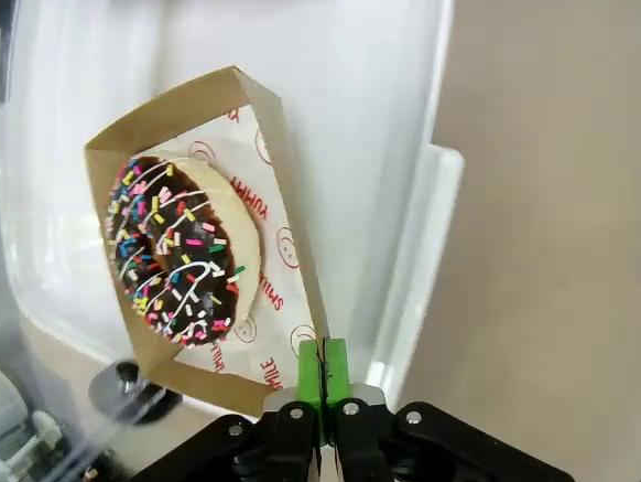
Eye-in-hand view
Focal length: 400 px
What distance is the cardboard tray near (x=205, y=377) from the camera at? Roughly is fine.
20 cm

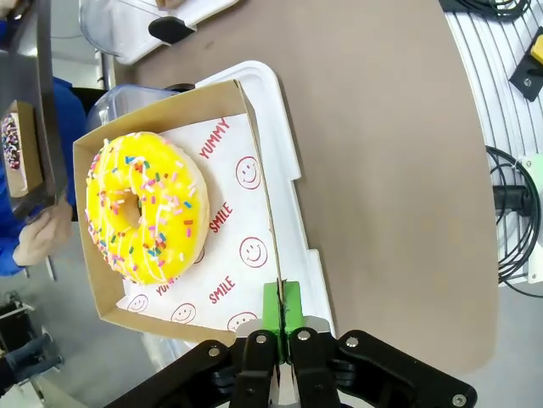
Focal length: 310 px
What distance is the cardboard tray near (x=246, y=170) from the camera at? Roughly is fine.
17 cm

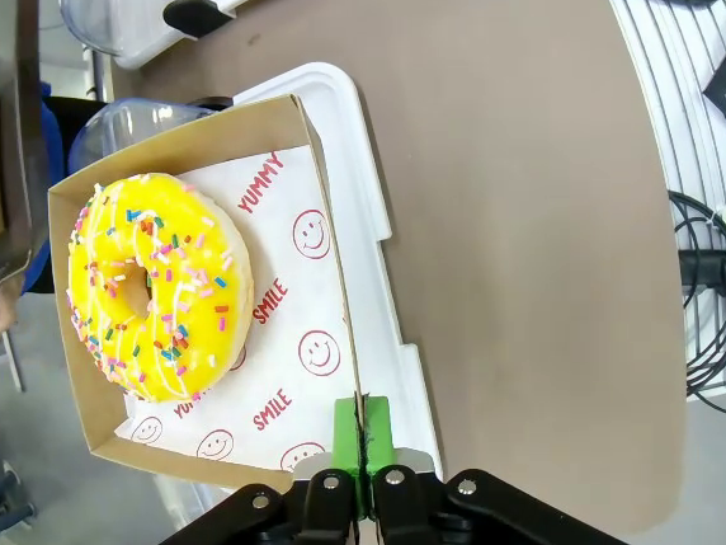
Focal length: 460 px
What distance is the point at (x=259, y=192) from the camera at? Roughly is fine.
18 cm

